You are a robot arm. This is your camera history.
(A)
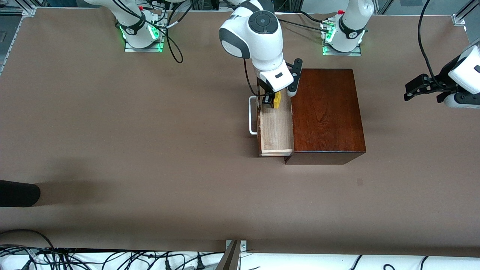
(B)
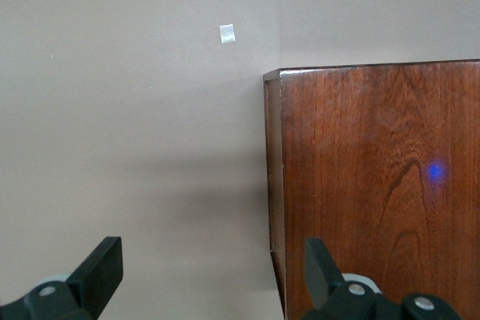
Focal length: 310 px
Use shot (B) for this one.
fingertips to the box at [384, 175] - 27.9 centimeters
